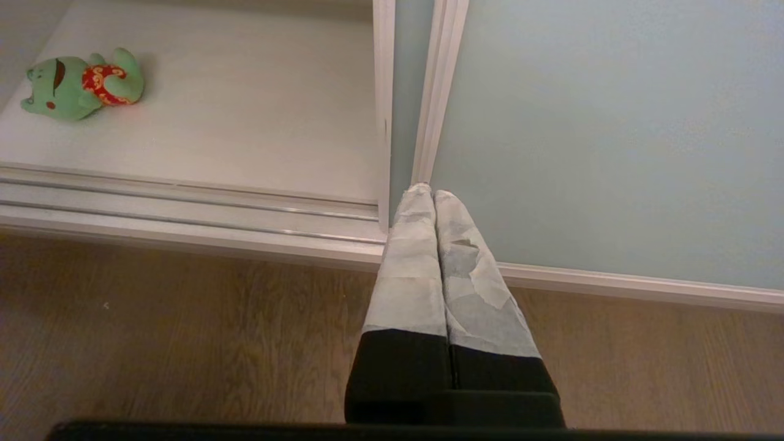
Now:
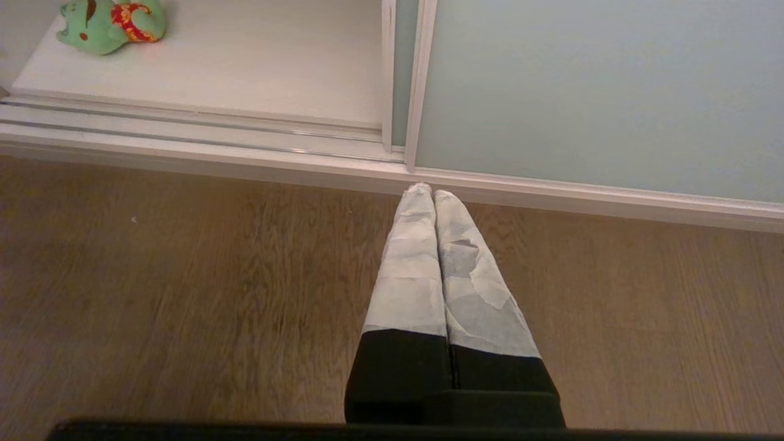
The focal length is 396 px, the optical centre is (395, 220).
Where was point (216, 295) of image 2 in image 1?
[195, 395]
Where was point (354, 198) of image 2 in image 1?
[348, 278]
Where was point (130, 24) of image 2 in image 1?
[102, 90]
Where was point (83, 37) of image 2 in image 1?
[50, 105]
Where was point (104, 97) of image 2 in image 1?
[74, 170]
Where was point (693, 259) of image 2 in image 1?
[718, 344]
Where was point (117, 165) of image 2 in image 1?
[90, 241]
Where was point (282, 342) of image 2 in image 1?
out of view
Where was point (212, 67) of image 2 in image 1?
[193, 133]
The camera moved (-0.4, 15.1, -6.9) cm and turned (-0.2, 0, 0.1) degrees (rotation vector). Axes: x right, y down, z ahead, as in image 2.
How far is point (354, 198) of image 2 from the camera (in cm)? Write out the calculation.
In image 1: (348, 278)
Lens distortion: small
With the camera's turn undone = (348, 278) rotated by (0.2, 0, -0.1) degrees = (348, 277)
Parallax in y = 277 − 198 = 79 px
Pixels from centre = 277 − 220 = 57 px
Depth = (focal length × move down − pixels from centre × move ahead) ÷ parallax = (396 × 15.1 − 57 × (-6.9)) ÷ 79 = (5979.6 − (-393.3)) ÷ 79 = 6372.9 ÷ 79 = 80.7 cm
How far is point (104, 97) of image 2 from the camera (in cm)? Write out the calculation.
In image 1: (74, 170)
Lens distortion: small
With the camera's turn undone = (74, 170) rotated by (0.2, 0, -0.1) degrees = (74, 169)
Parallax in y = 169 − 97 = 72 px
Pixels from centre = 169 − 220 = -51 px
Depth = (focal length × move down − pixels from centre × move ahead) ÷ parallax = (396 × 15.1 − (-51) × (-6.9)) ÷ 72 = (5979.6 − 351.9) ÷ 72 = 5627.7 ÷ 72 = 78.2 cm
